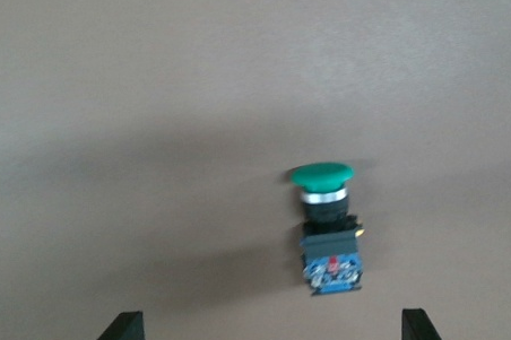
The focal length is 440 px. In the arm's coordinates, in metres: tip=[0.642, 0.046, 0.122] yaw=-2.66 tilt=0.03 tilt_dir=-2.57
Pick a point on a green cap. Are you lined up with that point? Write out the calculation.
Green cap: at (320, 176)
Spot straight below the gripper: (277, 225)
Error right in the image ~ 0.027 m
Error up in the image ~ 0.037 m
Image right, in the arm's axes = (cos(yaw), sin(yaw)) = (cos(-2.66), sin(-2.66)) = (-0.886, -0.463)
Image up, in the arm's axes = (-sin(yaw), cos(yaw)) = (0.463, -0.886)
Move = error right * image right + error up * image up = 0.027 * (-0.886, -0.463) + 0.037 * (0.463, -0.886) = (-0.007, -0.045) m
Target = tip + move = (0.642, 0.046) + (-0.007, -0.045) = (0.635, 0.001) m
Length of the move = sqrt((-0.007)**2 + (-0.045)**2) = 0.046 m
Lined up (within 0.02 m)? 0.046 >= 0.02, so no
